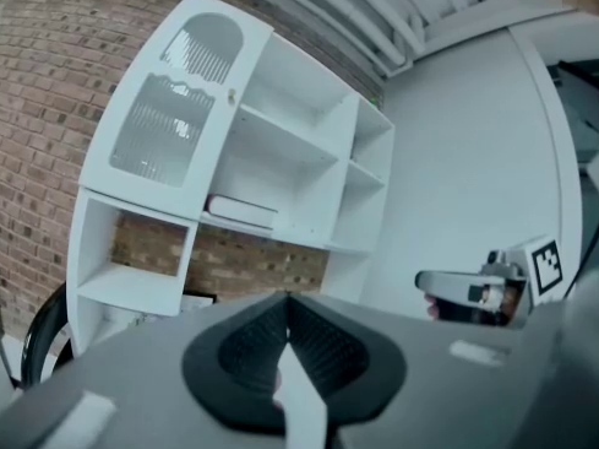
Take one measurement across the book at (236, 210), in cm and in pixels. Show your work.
Real size ≈ 17.7 cm
Edge pixels: (206, 202), (273, 220)
Size in pixels = sqrt((273 - 206)^2 + (220 - 202)^2) = 69 px
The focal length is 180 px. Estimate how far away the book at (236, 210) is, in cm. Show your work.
Distance = focal length * real size / size in pixels = 180 * 17.7 / 69 = 46.2 cm
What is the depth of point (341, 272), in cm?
86.2
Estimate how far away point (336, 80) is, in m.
0.64
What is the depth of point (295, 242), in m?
0.57
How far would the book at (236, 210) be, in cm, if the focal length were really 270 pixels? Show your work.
Distance = focal length * real size / size in pixels = 270 * 17.7 / 69 = 69.3 cm
